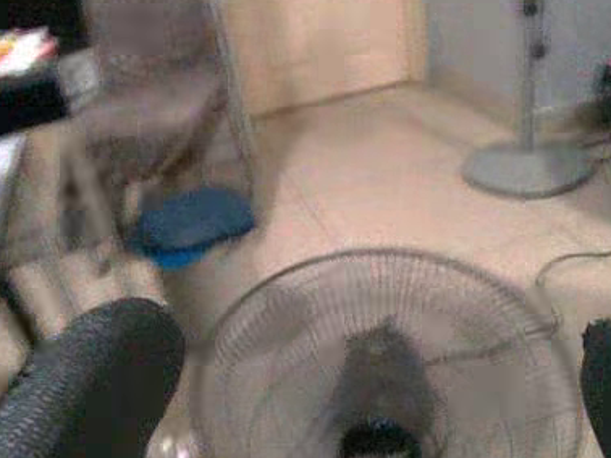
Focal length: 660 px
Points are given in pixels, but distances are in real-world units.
the point at [563, 449] to the point at [73, 405] straight line:
68.1 cm
the point at [437, 335] range from camera:
71.0 cm
closer one (the point at [471, 327], the point at [605, 452]):
the point at [605, 452]
the point at [348, 266] minus the point at [73, 405] depth:
63.4 cm
the point at [404, 350] to the point at [437, 335] straight line:
4.0 cm
estimated depth of the point at [563, 449]:
65.2 cm
depth reading for the point at [404, 350]:
72.4 cm
